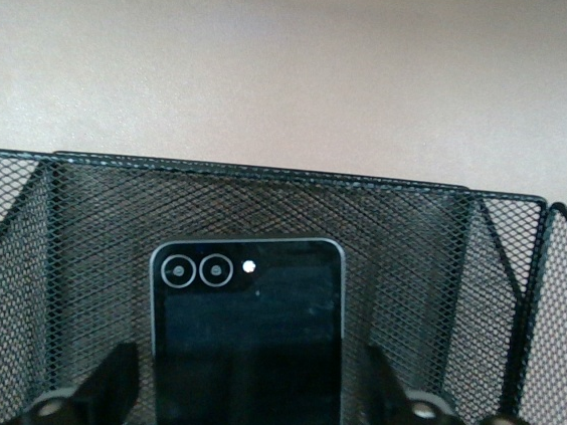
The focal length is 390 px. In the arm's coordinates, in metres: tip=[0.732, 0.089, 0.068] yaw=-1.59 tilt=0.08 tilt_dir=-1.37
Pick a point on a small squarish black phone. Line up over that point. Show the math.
Small squarish black phone: at (247, 345)
Going straight down, the gripper lands at: (253, 356)
Offset right in the picture: about -0.002 m
Offset up in the picture: about 0.012 m
Picture right, in the arm's axes = (cos(yaw), sin(yaw)) = (cos(-1.59), sin(-1.59)) = (-0.019, -1.000)
Picture up, in the arm's axes = (-sin(yaw), cos(yaw)) = (1.000, -0.019)
Move = offset right * picture right + offset up * picture up = -0.002 * (-0.019, -1.000) + 0.012 * (1.000, -0.019) = (0.012, 0.002) m
Target = tip + move = (0.732, 0.089) + (0.012, 0.002) = (0.744, 0.091) m
Length of the move = sqrt(0.012^2 + 0.002^2) = 0.012 m
Lined up already (within 0.02 m)? 0.012 < 0.02, so yes
